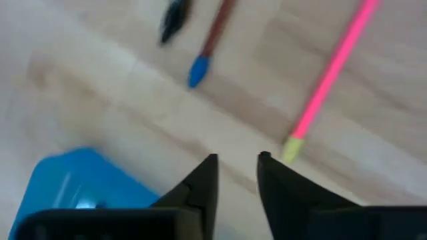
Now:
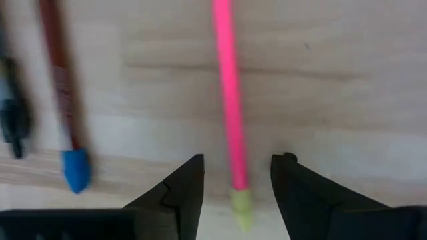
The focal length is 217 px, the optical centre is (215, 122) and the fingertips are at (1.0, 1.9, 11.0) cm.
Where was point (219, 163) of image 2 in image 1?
[289, 115]
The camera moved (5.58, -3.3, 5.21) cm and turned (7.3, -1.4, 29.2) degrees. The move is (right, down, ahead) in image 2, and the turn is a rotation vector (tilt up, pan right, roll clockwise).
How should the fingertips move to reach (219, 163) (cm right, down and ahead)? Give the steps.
In image 1: (289, 115)
Lens distortion: small
With the camera's turn undone = (289, 115) rotated by (-7.3, 1.4, -29.2) degrees = (288, 105)
Parallax in x = 288 - 219 = 69 px
Pixels from centre = 288 - 215 = 73 px
Depth = (focal length * move right - pixels from centre * move ahead) / parallax = (217 * 5.58 - 73 * 5.21) / 69 = (1210.86 - 380.33) / 69 = 830.53 / 69 = 12.0 cm
Right of the camera = (x - centre x) * depth / focal length = (219 - 215) * 12.0 / 217 = 0.2 cm
Down from the camera = (y - centre y) * depth / focal length = (163 - 122) * 12.0 / 217 = 2.3 cm
Offset = (right, down, depth) - fingertips = (0.2, 2.3, 12.0) - (1.0, 1.9, 11.0) = (-0.8, 0.4, 1.0) cm
Between the fingers? maybe
